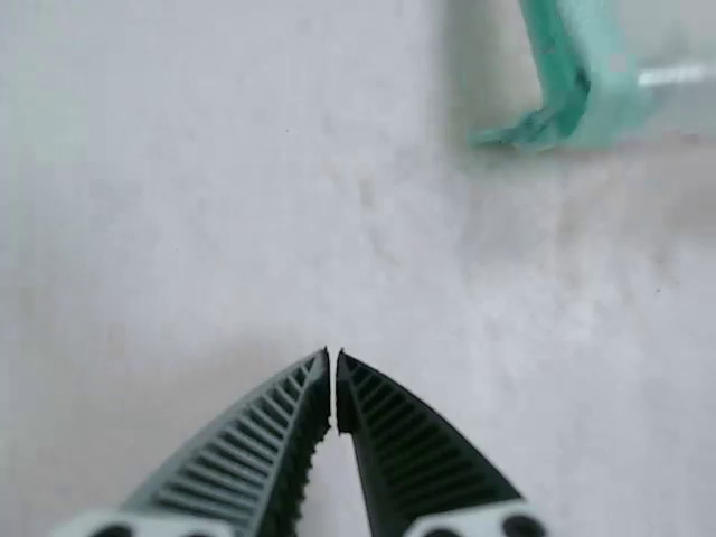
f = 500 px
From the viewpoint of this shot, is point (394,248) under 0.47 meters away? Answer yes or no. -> yes
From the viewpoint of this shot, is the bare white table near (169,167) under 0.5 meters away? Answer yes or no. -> yes
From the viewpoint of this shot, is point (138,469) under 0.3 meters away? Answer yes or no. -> yes
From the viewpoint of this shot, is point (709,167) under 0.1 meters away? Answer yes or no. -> no
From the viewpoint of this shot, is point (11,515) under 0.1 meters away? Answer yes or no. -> no
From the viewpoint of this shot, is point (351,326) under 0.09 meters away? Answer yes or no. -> no
